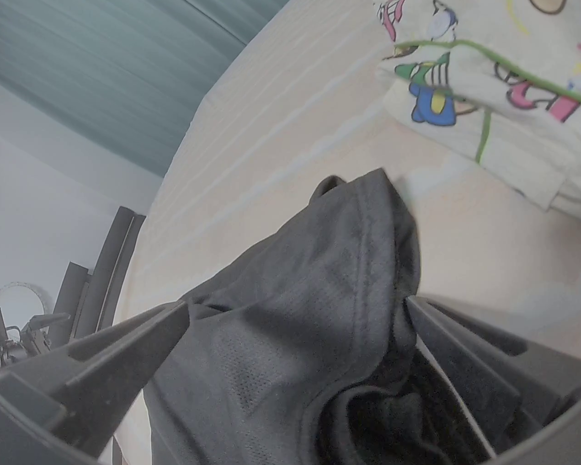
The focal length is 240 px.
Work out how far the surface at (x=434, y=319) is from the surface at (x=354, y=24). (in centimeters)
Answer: 32.5 cm
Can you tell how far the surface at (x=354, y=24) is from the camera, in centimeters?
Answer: 22.0 cm
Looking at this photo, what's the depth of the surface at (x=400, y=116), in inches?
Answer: 4.9 in
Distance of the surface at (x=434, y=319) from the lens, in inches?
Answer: 2.9 in
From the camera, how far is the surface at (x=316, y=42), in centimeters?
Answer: 28.0 cm
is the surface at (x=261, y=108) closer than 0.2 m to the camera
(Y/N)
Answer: N
